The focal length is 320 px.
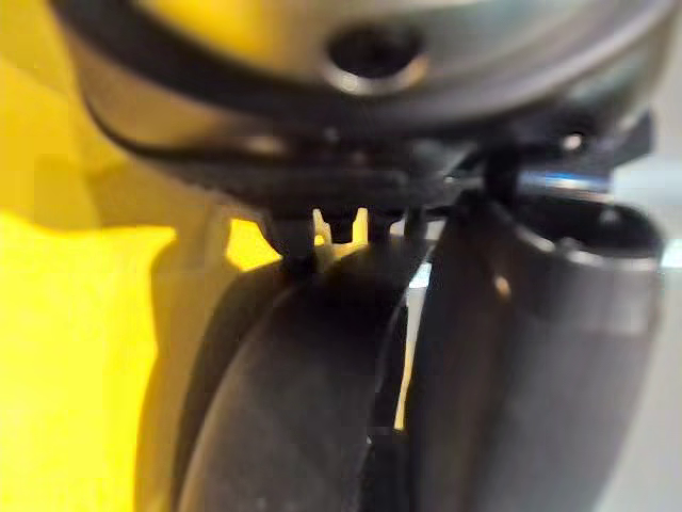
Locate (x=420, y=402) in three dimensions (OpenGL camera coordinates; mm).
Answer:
(14, -27, -67)

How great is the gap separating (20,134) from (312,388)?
2.90 inches

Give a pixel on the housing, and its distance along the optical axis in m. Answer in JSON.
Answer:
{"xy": [288, 405], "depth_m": 0.064}

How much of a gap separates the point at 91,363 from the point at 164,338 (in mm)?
17

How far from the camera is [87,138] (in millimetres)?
68

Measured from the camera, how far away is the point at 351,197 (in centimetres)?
6.5

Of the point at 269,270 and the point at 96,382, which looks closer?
the point at 96,382

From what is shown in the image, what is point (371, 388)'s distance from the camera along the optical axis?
6.6cm

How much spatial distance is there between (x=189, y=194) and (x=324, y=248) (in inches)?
1.70

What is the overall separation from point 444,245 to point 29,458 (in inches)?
3.57

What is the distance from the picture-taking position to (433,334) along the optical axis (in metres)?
0.064

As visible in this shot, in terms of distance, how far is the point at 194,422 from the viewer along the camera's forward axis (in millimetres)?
88

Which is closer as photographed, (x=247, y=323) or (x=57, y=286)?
(x=57, y=286)

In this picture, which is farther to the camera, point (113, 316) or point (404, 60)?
point (113, 316)

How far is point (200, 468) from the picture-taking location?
2.43 inches

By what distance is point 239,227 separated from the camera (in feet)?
0.348

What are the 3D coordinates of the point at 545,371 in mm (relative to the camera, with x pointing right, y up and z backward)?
(27, -14, -46)

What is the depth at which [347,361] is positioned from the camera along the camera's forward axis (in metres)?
0.070
